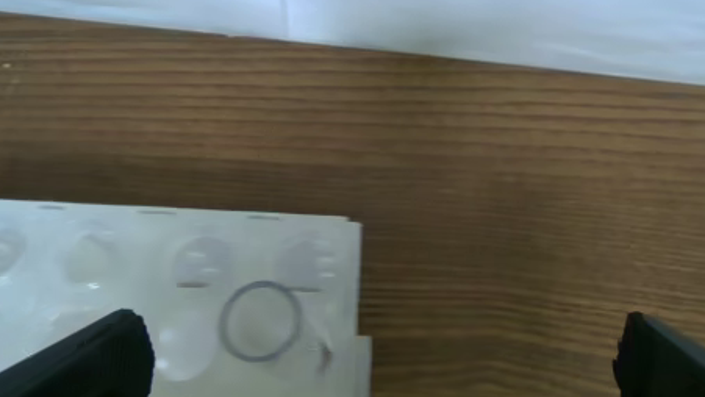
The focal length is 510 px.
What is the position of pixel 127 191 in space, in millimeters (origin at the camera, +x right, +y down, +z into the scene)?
(-109, -4, 255)

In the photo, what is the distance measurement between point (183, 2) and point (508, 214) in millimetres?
206

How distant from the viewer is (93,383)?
0.278 feet

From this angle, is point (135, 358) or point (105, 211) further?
point (105, 211)

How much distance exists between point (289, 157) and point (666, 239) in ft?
0.648

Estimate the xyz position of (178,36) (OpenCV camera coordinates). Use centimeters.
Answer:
(-9.8, -9.2, 29.5)

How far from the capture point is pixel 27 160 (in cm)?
26.2

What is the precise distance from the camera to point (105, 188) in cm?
25.6

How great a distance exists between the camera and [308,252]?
149mm

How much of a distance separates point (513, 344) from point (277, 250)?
5.30 inches

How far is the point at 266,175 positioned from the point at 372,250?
6.6 centimetres

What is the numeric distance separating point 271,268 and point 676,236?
217 mm

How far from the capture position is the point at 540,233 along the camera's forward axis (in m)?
0.252

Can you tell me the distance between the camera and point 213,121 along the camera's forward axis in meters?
0.273

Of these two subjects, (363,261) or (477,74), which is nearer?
(363,261)

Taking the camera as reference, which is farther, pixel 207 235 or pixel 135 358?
pixel 207 235

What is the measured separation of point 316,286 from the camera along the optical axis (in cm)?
14.6

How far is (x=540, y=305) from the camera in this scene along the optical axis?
237 millimetres

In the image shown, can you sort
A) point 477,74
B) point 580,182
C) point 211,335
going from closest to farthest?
point 211,335 → point 580,182 → point 477,74

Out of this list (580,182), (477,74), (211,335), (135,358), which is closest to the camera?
(135,358)

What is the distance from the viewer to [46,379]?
0.077 meters

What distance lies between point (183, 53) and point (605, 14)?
0.228 metres

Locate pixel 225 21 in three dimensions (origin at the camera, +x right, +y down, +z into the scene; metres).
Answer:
(-0.070, -0.099, 0.288)
